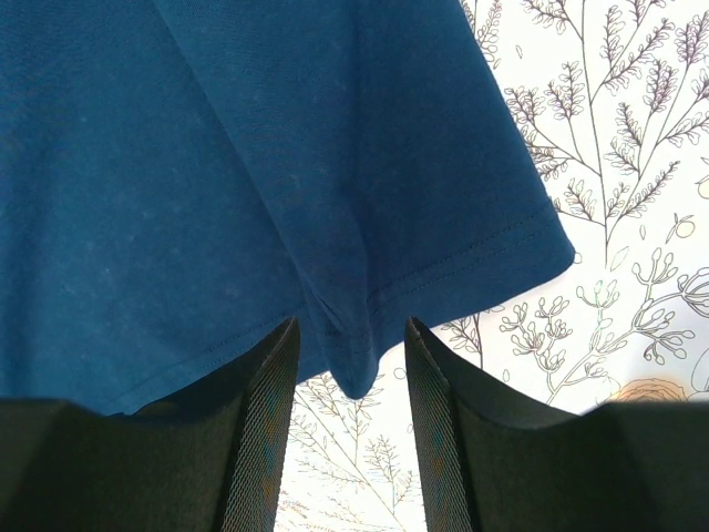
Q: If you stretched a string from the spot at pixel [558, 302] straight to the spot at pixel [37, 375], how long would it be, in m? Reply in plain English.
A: Taking depth into account, the spot at pixel [558, 302] and the spot at pixel [37, 375] are 0.256 m apart.
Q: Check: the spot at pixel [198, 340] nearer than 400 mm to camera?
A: Yes
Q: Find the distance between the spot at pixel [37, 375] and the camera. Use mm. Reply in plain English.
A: Along the camera's viewing axis, the spot at pixel [37, 375] is 221 mm out.
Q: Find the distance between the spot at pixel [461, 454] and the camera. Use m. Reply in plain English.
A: In camera coordinates, the spot at pixel [461, 454] has a depth of 0.069 m.
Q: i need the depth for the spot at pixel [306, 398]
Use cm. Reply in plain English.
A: Seen from the camera, the spot at pixel [306, 398] lies at a depth of 21.4 cm.
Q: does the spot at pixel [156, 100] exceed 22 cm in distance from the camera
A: No
